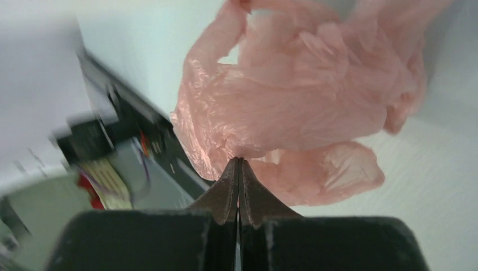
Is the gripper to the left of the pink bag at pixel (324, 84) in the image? yes
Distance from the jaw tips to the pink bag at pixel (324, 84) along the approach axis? 1.0 in
